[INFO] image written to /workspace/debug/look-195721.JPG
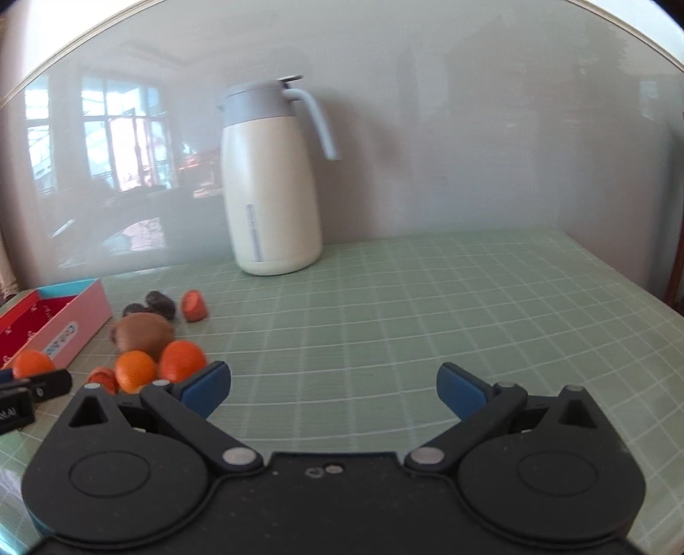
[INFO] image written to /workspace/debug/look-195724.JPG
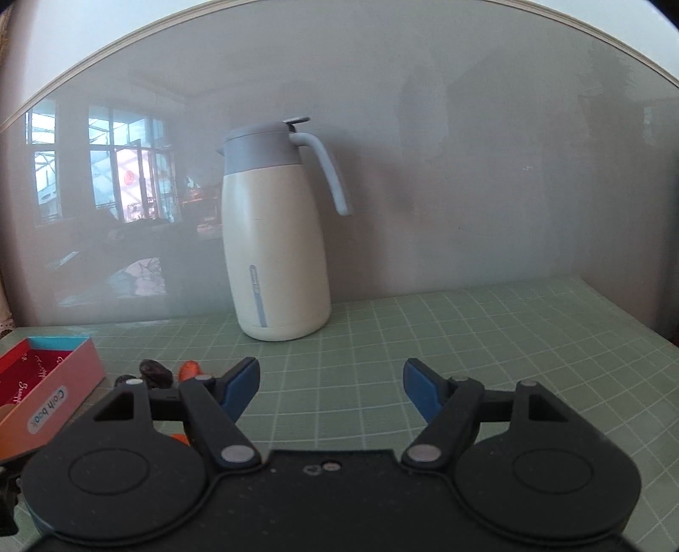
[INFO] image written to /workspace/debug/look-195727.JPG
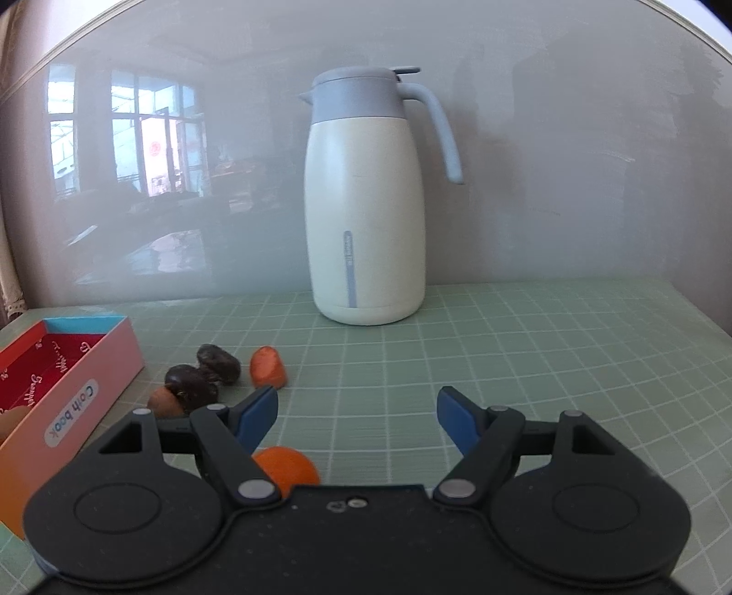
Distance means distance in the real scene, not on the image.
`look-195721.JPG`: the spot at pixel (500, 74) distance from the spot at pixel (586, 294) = 39.4 cm
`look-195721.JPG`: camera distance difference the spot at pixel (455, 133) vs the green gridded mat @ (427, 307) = 14.3 cm
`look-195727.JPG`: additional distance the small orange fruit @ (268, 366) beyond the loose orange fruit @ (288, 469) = 11.0 cm
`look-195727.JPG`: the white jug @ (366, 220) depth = 30.5 cm
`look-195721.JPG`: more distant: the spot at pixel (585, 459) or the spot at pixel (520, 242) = The spot at pixel (520, 242)
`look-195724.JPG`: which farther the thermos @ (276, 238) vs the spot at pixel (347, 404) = The thermos @ (276, 238)
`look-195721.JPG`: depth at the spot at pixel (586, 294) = 28.4 cm
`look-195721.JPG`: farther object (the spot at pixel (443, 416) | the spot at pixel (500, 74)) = The spot at pixel (500, 74)
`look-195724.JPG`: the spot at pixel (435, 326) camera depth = 37.0 cm
